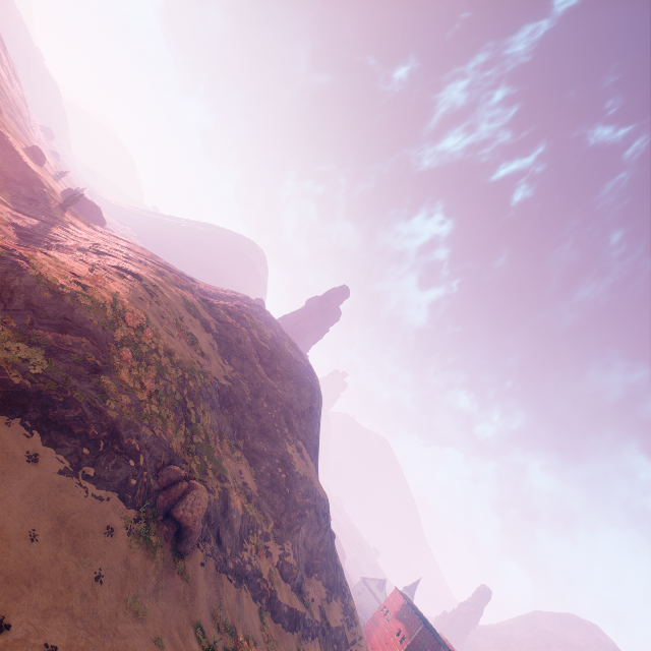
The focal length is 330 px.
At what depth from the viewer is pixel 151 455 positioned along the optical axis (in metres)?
22.3

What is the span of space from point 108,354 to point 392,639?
7135 cm

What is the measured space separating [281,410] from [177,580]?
31.7m

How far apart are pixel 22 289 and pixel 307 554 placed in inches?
1752

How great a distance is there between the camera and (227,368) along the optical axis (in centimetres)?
4466

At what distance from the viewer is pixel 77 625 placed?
1238cm

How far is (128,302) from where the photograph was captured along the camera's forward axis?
29156 millimetres

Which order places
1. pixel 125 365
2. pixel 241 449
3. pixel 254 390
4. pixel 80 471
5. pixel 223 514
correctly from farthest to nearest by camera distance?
1. pixel 254 390
2. pixel 241 449
3. pixel 223 514
4. pixel 125 365
5. pixel 80 471

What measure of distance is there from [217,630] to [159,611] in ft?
19.3

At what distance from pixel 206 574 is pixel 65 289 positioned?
72.8 ft

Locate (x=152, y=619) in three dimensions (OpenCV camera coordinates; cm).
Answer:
(-864, 1467, 1622)

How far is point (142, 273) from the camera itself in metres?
39.3

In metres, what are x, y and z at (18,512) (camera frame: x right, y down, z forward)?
(-12.73, 7.75, 13.51)

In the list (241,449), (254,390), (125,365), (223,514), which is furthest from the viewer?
(254,390)

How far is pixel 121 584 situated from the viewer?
15969mm

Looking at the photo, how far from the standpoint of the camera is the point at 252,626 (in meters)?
25.5

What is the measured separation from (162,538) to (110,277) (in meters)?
22.8

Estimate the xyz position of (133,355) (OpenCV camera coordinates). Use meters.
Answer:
(-14.94, 2.34, 25.36)

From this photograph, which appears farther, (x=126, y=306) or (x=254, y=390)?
(x=254, y=390)

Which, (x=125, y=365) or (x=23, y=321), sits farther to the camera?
(x=125, y=365)

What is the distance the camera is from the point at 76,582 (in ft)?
45.1

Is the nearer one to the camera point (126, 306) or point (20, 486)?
point (20, 486)

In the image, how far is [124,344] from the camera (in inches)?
988
